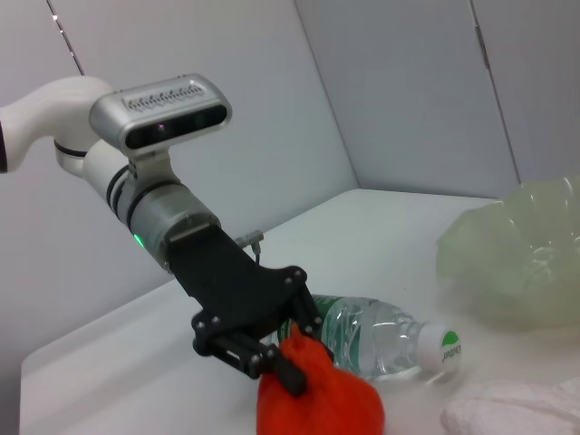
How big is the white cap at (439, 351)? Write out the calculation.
Actual span ≈ 3.2 cm
Edges: (439, 324), (439, 372)
Span in pixels = 372 - 324 = 48 px
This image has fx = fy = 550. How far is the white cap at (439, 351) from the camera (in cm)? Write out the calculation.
Depth = focal length · actual span / span in pixels = 550 · 3.2 / 48 = 36.7 cm
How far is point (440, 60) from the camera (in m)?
0.669
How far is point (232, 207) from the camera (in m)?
0.936
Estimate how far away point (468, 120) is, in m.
0.676
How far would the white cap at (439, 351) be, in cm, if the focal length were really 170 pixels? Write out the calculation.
Depth = focal length · actual span / span in pixels = 170 · 3.2 / 48 = 11.3 cm
